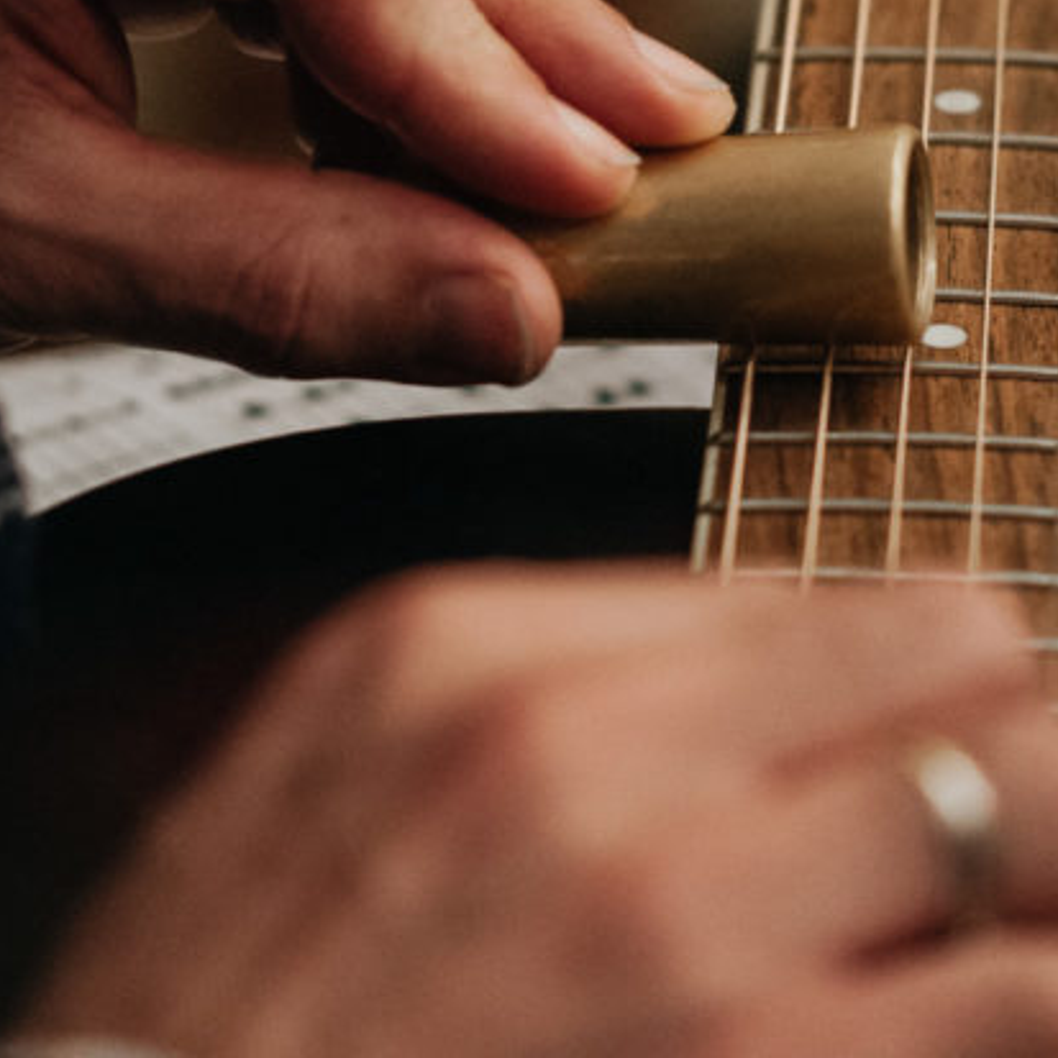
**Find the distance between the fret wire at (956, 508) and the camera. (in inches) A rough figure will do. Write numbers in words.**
nineteen inches

